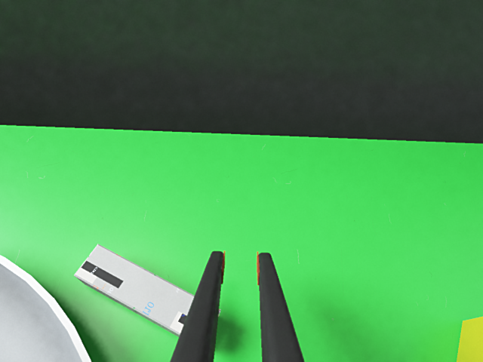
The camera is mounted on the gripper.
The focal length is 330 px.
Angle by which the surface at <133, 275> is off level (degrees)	0
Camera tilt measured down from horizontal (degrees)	59
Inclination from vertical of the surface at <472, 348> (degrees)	0
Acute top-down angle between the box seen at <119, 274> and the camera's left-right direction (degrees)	26
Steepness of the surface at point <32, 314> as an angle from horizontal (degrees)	32
